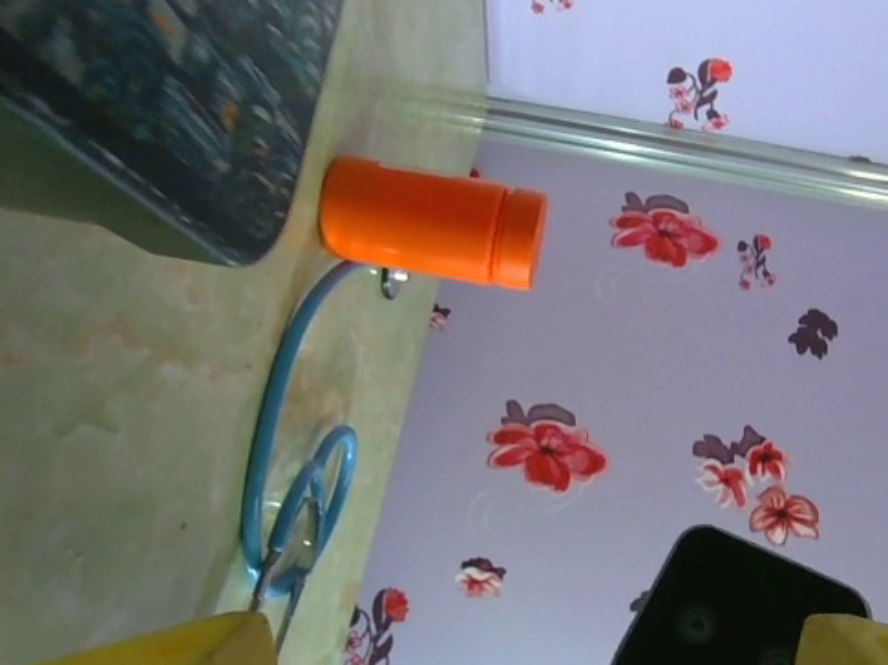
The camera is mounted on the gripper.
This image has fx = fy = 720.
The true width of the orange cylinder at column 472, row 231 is 49 mm.
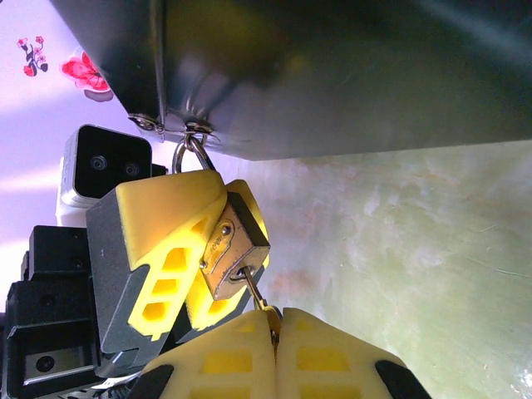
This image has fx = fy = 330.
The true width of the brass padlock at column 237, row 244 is 21 mm.
